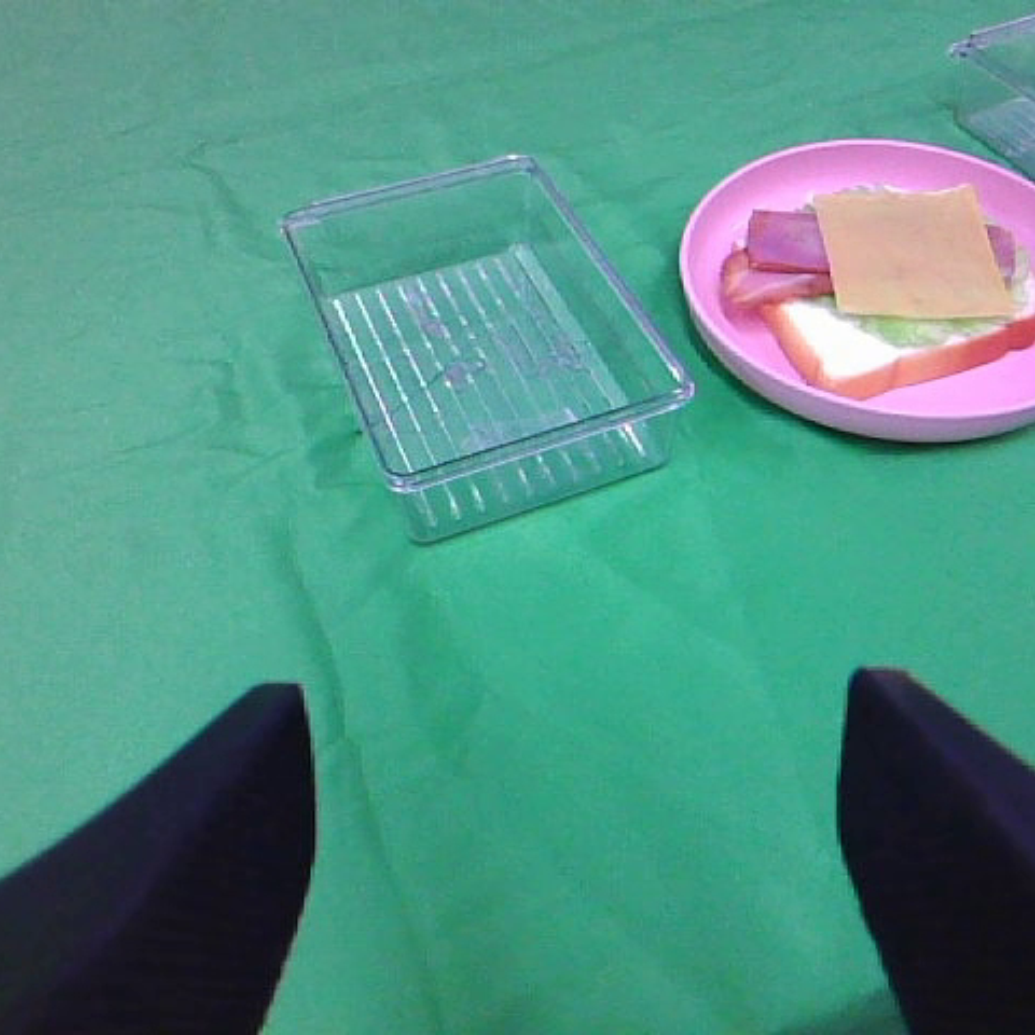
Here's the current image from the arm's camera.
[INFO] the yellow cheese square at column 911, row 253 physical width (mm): 79
